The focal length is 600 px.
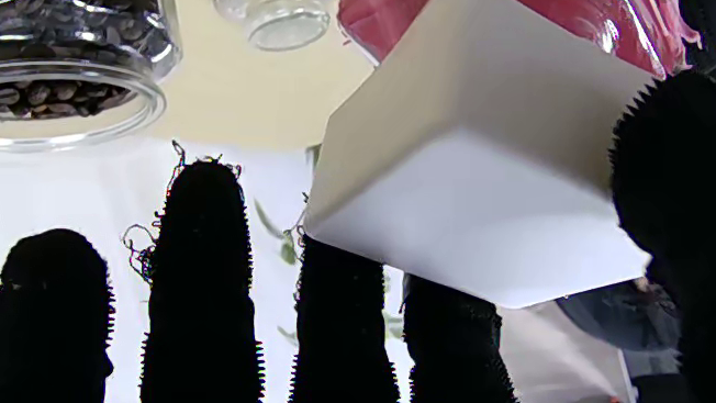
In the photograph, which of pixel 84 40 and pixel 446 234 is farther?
pixel 84 40

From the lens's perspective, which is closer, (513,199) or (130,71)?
(513,199)

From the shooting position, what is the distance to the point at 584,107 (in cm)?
9.1

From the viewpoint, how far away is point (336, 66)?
65.8 cm

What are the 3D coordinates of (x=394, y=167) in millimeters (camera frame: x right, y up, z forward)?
(6, 5, 93)

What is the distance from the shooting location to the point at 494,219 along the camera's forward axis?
10.0 centimetres

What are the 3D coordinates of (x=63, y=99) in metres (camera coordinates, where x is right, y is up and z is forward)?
(-0.129, 0.045, 0.256)

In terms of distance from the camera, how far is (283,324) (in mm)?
907

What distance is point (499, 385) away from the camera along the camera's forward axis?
0.125 m

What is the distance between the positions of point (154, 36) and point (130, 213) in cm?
51.1

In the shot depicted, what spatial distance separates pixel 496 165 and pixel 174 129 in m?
0.713

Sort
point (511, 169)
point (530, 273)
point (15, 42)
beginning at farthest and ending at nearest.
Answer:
1. point (15, 42)
2. point (530, 273)
3. point (511, 169)

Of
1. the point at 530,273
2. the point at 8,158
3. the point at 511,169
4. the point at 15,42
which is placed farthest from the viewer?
the point at 8,158

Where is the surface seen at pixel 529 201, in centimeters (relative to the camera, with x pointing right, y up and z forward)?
(2.6, 0.0, 9.3)

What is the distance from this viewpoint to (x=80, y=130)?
267 millimetres

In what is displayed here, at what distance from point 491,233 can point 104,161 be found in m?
0.672

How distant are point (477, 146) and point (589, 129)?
0.018m

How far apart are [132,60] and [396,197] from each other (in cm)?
16.8

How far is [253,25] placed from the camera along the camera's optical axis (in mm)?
420

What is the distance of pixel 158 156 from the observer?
2.551 feet

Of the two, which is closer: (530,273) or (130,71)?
(530,273)

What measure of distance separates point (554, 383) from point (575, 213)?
335.8 cm

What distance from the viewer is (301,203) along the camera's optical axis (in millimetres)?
1051
